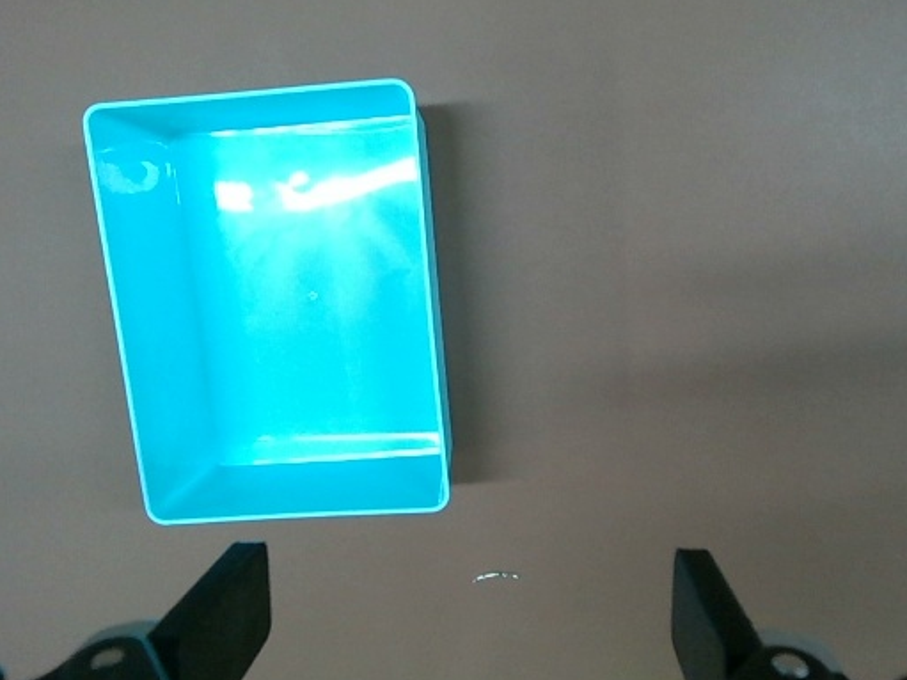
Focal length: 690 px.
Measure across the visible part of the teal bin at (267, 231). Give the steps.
Real size ≈ 32.6 cm
Opposite edges: (251, 92), (287, 517)
Size in pixels = √((287 − 251)² + (517 − 92)²) = 427 px
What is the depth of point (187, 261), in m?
0.600
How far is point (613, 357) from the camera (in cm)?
60.8
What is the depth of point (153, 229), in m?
0.559
